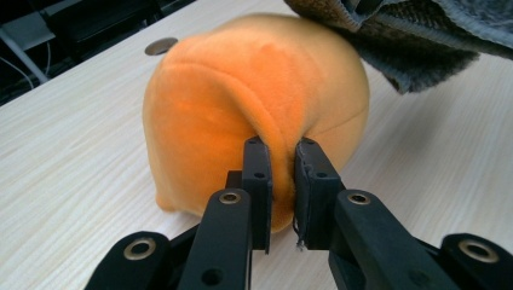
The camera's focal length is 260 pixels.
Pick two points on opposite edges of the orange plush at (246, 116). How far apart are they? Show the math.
Actual span ≈ 10.8 cm
Endpoints: (146, 97), (360, 138)
Apparent span = √((360 - 146)² + (138 - 97)²) = 218 px
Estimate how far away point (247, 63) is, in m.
0.10
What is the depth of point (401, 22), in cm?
12.4
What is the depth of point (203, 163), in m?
0.10
